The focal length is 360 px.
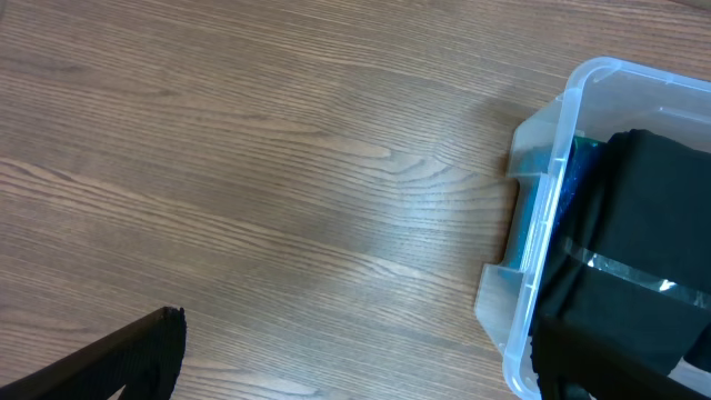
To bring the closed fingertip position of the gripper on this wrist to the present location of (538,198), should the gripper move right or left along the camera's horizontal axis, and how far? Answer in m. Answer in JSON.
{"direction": "right", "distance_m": 0.145}

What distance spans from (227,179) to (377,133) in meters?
0.180

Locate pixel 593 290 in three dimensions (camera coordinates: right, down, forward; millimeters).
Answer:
(219, 83, 332)

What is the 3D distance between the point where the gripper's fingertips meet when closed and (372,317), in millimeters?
332

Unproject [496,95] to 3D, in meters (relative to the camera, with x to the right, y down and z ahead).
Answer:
(0.160, -0.123, 0.417)

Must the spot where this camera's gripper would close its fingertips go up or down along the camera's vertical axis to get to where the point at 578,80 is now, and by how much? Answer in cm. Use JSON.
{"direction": "up", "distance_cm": 12.8}

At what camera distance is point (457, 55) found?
418mm

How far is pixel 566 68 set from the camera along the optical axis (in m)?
0.418

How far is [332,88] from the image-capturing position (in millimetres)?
417

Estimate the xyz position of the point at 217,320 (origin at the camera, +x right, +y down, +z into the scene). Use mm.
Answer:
(-161, 137, 412)

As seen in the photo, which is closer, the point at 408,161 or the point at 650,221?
the point at 650,221

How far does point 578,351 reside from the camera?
75mm

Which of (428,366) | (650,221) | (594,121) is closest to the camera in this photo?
(650,221)

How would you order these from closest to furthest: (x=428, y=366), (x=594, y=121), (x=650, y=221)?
(x=650, y=221) → (x=594, y=121) → (x=428, y=366)

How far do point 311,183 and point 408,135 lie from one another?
124 millimetres

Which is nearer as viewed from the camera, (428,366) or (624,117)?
(624,117)

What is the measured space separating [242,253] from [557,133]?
1.103 ft

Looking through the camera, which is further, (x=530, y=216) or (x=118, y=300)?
(x=118, y=300)

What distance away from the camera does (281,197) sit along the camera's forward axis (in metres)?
0.414

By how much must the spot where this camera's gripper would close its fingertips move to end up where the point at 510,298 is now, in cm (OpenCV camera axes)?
(13.4, 5.1, 21.8)

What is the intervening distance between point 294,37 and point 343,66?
6.6cm

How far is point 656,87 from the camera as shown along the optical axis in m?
0.286

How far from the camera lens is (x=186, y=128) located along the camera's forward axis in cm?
41.5

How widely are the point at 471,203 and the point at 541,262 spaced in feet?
0.467

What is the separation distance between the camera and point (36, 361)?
41.1 centimetres

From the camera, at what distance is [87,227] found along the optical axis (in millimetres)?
414

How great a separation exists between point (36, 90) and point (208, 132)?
209 mm
